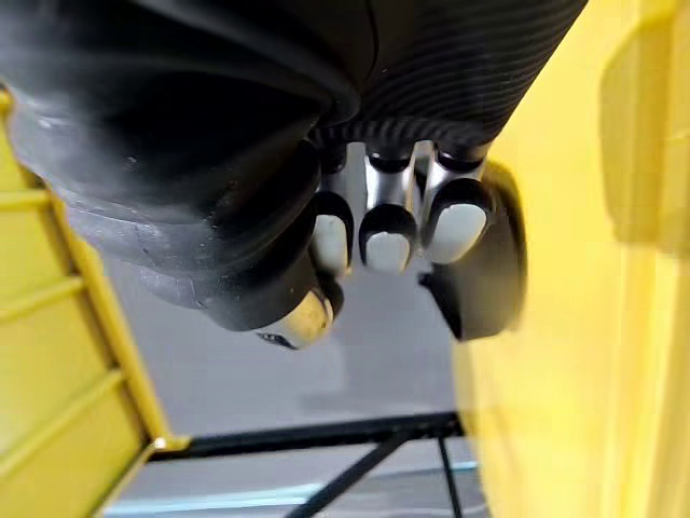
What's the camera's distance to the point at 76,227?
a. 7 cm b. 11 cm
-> a
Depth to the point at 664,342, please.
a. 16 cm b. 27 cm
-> a
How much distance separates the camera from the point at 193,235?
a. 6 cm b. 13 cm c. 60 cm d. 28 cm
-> a
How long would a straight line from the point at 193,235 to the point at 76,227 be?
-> 3 cm.
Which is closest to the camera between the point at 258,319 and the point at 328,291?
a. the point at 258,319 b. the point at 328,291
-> a
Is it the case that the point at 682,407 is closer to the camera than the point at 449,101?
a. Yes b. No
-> b
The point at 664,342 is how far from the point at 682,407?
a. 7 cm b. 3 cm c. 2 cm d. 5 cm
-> b
